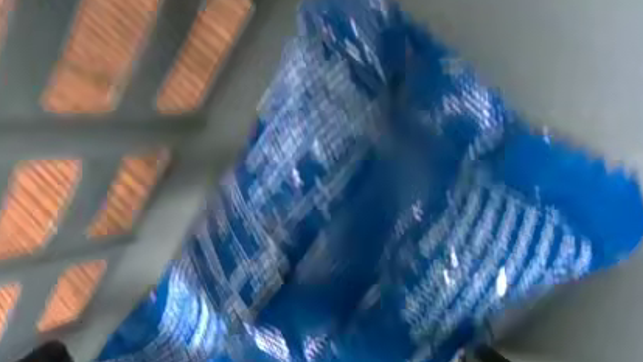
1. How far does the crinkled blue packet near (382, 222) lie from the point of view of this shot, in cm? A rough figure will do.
9 cm.
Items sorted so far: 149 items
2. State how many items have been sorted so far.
149 items have been sorted so far.
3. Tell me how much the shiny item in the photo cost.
I can't tell its price from the photo.
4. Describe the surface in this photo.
It is a plain grey surface with a grid of slanted openings on the left side.
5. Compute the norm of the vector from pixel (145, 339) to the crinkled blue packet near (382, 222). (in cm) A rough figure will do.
7 cm.
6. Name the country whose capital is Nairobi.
Kenya
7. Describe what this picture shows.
A blurry close-up shows a crumpled, shiny blue packet with whitish printing on a grey surface, next to a grey grid with orange-brown showing through its openings.
